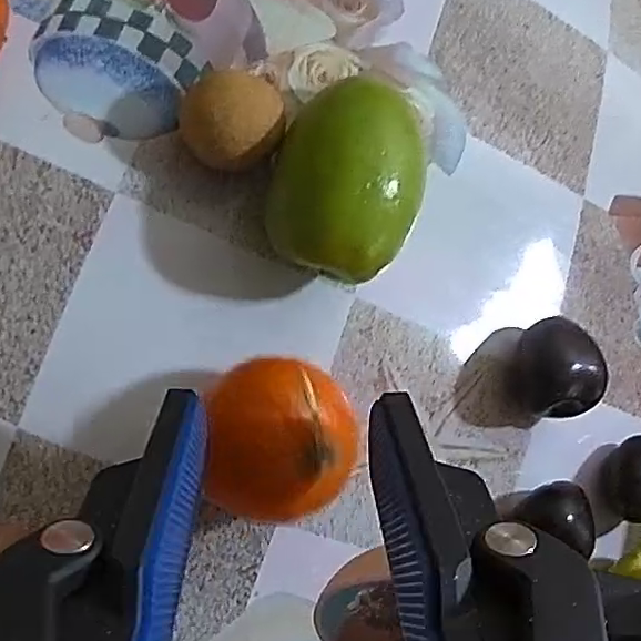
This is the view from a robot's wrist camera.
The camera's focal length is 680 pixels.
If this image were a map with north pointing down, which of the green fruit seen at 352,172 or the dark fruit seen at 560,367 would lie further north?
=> The dark fruit.
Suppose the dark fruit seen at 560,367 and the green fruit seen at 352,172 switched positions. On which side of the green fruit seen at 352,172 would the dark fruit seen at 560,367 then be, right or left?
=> Left.
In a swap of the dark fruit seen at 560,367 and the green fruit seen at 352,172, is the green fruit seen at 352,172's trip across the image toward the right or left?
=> Right.
